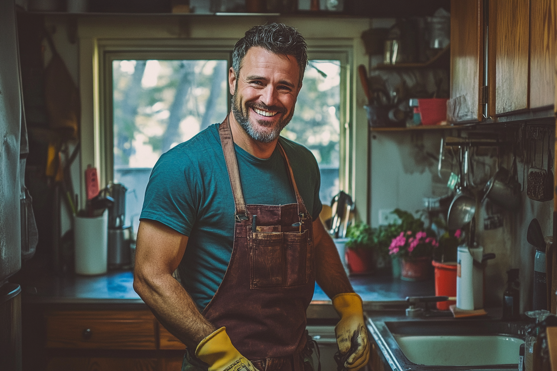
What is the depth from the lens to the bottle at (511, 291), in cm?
192.5
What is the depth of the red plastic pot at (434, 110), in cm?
233.8
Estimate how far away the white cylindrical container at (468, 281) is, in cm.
202.1
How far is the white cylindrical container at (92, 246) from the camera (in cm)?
263.9
